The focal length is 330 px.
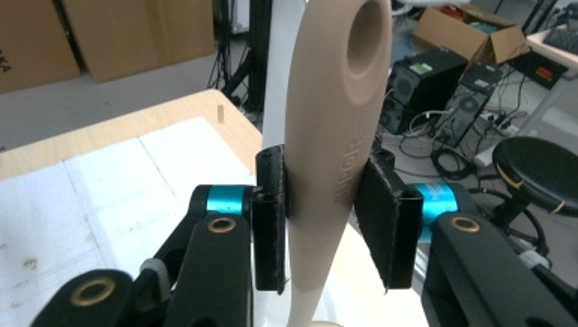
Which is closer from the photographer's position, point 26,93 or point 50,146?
point 50,146

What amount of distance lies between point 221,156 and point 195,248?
0.555 meters

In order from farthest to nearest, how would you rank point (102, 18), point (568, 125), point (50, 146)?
point (568, 125)
point (102, 18)
point (50, 146)

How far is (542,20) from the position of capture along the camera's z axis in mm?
2193

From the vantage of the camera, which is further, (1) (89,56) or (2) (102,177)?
(1) (89,56)

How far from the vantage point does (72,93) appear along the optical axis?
5.454ft

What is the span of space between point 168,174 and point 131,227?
0.112m

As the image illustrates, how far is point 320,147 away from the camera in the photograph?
84 mm

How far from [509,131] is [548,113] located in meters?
0.489

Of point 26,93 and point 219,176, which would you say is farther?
point 26,93

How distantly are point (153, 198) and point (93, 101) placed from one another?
1401 millimetres

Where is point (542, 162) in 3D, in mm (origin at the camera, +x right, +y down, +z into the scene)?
(777, -2, 993)

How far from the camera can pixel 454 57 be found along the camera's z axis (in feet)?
5.315

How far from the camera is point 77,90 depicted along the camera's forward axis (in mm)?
1685

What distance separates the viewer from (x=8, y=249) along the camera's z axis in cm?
44.4

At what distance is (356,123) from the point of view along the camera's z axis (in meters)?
0.082

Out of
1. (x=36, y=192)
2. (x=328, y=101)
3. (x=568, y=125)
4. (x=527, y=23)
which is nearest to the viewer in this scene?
(x=328, y=101)

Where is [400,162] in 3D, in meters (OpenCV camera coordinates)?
(0.540, -0.004, 1.586)

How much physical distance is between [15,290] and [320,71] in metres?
0.520

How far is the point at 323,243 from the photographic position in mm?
113

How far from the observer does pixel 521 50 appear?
7.257ft

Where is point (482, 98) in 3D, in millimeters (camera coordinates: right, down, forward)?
(875, -295, 1466)

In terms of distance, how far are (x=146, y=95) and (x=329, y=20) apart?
1842 mm
